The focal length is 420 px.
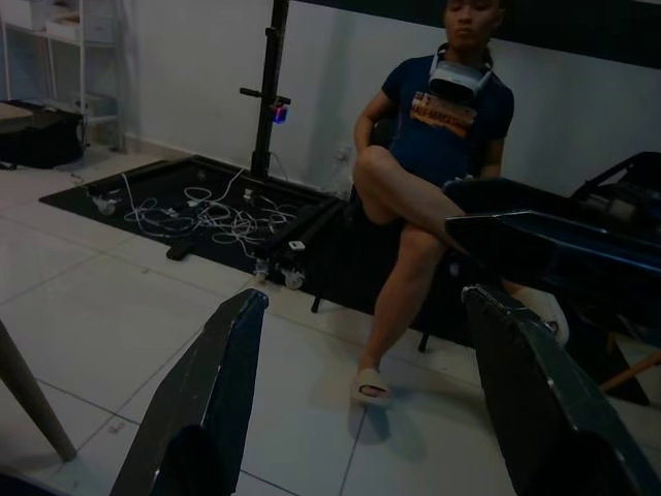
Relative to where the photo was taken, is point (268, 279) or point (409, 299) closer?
point (409, 299)

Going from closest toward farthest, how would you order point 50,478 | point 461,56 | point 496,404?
point 496,404
point 50,478
point 461,56

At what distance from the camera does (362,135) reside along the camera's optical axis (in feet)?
4.834

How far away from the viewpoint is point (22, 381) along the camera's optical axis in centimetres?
75.7

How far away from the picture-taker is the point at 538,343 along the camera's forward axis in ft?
0.256

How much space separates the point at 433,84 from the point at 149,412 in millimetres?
1358

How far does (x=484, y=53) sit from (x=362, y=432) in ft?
3.818

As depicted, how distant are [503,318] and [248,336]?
54 millimetres

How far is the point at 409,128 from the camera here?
4.350 feet

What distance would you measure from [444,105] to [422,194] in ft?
1.522

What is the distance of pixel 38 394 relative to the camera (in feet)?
2.598

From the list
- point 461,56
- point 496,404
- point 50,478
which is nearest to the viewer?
point 496,404

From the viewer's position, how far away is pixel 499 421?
0.088m

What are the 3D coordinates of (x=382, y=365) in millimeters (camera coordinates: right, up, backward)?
(147, -365, -1281)

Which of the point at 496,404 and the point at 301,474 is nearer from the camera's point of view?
the point at 496,404

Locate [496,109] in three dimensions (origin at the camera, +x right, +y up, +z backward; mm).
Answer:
(509, 429, -1321)

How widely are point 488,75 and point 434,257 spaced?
0.649 meters

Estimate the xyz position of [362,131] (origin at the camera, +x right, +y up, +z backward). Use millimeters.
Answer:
(97, 400, -1482)

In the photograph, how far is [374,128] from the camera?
4.882 feet

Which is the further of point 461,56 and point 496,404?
point 461,56

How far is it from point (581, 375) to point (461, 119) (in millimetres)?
1339

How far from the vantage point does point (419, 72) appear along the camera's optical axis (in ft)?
4.359

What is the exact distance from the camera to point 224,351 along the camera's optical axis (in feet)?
0.256
